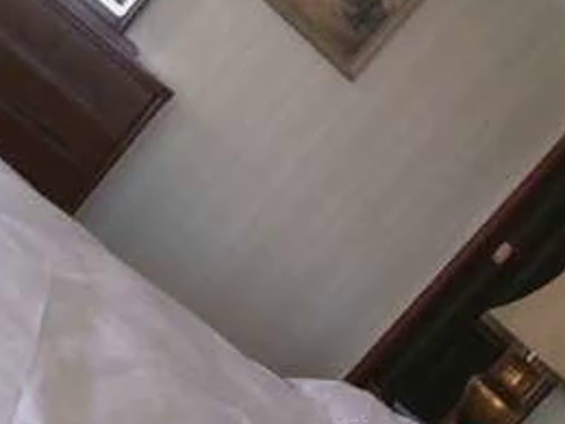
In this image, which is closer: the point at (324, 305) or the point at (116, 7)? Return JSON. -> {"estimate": "point at (116, 7)"}
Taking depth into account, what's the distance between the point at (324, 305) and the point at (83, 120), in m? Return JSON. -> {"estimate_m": 1.48}
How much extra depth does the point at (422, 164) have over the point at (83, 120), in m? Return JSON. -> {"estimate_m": 0.84}
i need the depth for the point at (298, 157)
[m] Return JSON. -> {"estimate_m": 3.79}
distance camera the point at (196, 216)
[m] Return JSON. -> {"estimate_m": 3.75}
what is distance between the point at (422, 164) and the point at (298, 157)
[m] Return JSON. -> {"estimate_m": 0.58}
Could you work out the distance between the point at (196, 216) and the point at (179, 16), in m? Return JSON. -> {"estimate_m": 0.83}
